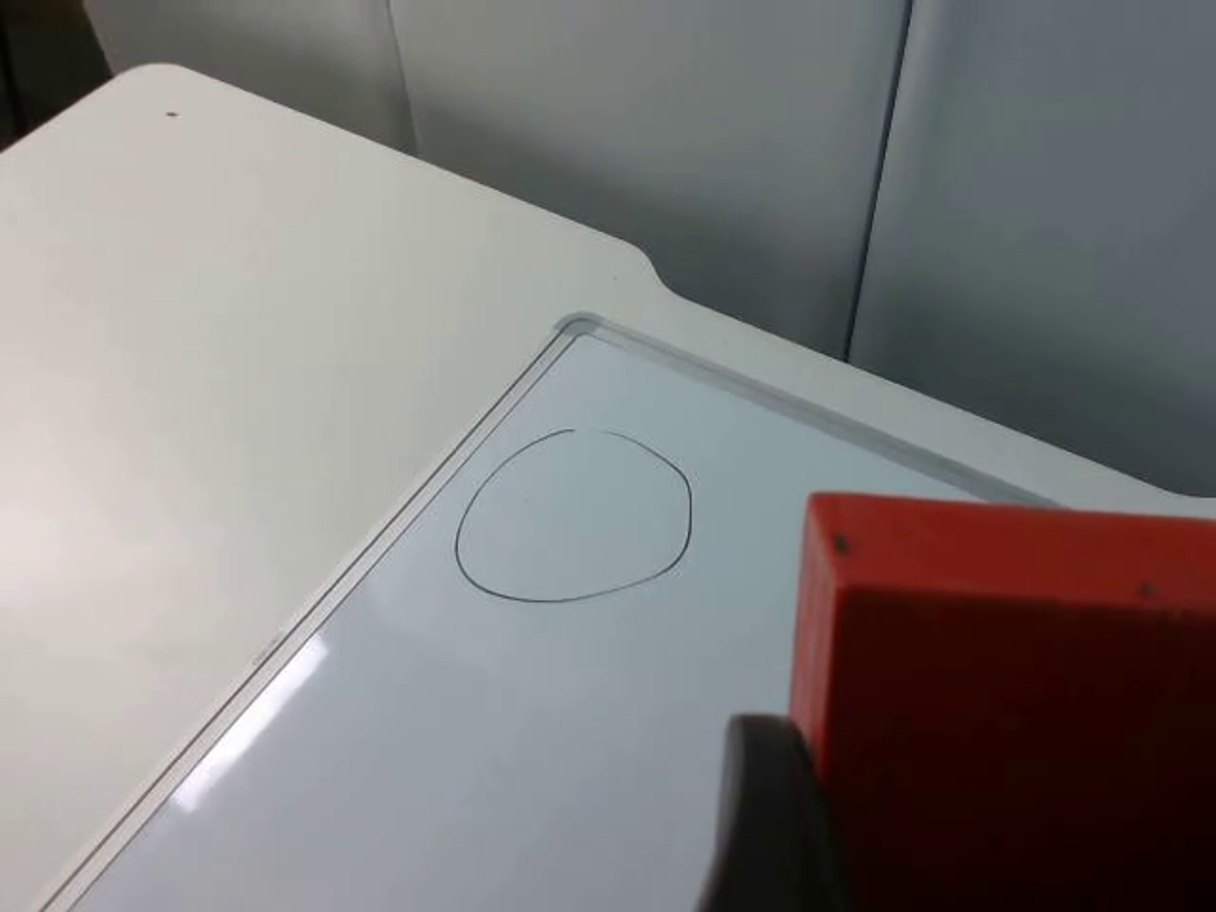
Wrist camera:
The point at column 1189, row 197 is 15 cm above the tabletop.
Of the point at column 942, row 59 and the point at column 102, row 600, the point at column 942, row 59 is higher.
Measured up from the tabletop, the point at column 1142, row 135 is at 17 cm.
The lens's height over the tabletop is 52 cm.
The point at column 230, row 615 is 0 cm above the tabletop.
